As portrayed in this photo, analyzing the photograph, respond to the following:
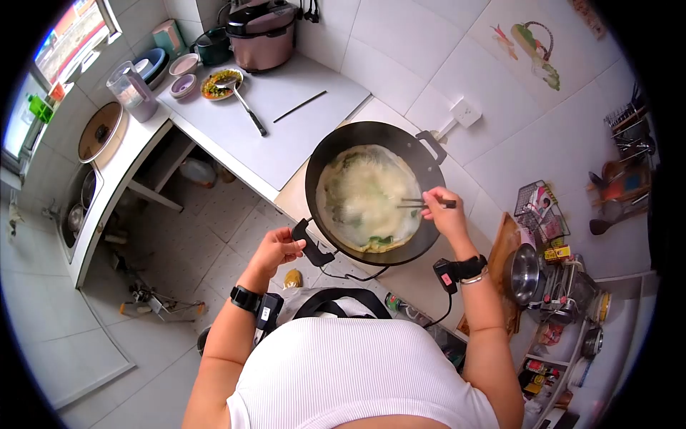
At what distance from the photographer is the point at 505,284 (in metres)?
0.64

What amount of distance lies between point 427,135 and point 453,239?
0.32m

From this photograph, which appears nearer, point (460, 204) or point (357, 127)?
point (460, 204)

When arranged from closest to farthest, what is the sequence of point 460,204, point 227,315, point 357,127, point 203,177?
point 227,315
point 460,204
point 357,127
point 203,177

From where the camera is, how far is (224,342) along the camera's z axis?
29.5cm

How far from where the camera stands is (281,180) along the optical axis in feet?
2.17

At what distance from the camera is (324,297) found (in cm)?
40.5

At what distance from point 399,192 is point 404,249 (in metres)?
0.15

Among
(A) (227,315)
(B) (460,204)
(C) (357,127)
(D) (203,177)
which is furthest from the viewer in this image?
(D) (203,177)

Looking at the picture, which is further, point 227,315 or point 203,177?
point 203,177

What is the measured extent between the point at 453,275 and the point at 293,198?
475 mm

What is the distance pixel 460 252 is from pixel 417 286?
0.32 m

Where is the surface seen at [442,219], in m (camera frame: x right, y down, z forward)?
(0.205, -0.002, 0.366)

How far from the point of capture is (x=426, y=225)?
0.55 metres

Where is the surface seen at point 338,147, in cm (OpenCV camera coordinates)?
(2.3, -20.6, 60.0)

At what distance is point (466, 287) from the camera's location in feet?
1.13

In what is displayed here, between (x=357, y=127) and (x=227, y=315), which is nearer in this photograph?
(x=227, y=315)

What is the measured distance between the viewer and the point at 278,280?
124.6cm

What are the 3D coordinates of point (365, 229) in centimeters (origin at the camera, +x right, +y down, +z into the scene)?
(8.4, 2.4, 53.4)

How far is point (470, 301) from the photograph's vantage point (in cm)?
33.1

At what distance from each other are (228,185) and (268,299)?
3.834ft

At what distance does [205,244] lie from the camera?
1.21 m

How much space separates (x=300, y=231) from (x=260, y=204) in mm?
956
